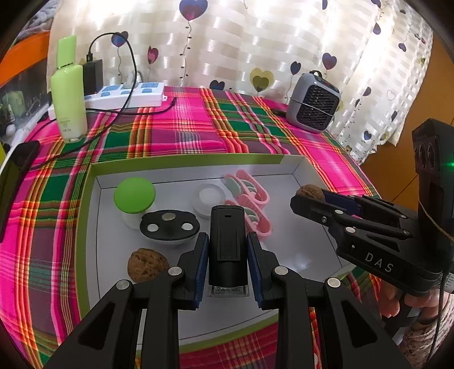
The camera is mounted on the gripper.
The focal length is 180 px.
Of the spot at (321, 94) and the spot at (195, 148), the spot at (321, 94) is higher.
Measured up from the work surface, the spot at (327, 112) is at 0.07 meters.
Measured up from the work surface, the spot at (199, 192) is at 0.02 meters.
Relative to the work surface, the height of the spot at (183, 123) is 0.00 meters.
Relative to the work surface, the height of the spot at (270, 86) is 0.04 meters.
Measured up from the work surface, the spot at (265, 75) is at 0.06 meters.
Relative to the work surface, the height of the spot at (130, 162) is 0.03 meters.
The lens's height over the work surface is 0.14 meters.
